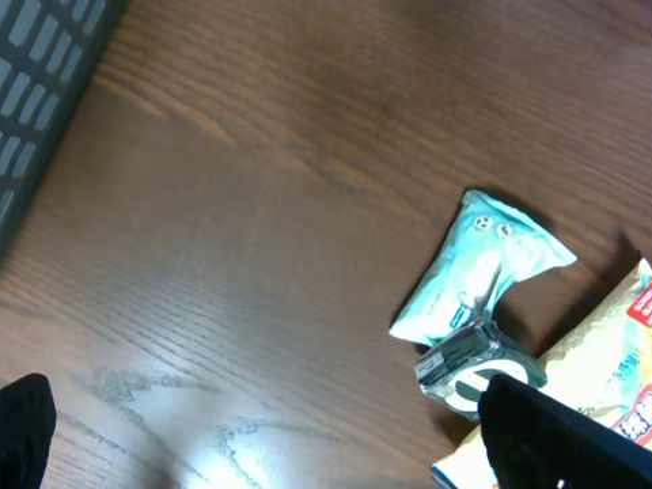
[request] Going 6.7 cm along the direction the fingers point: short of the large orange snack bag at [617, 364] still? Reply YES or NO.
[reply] YES
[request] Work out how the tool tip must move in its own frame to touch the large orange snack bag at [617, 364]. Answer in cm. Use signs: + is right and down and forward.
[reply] +23.6, +12.6, +15.5
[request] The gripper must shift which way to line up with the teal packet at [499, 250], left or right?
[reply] right
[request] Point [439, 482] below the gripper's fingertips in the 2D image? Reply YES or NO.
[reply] YES
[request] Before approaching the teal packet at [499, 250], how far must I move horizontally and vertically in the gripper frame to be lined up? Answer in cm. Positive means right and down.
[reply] +16.8, +6.7
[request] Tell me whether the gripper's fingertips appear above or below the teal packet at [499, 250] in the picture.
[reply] below
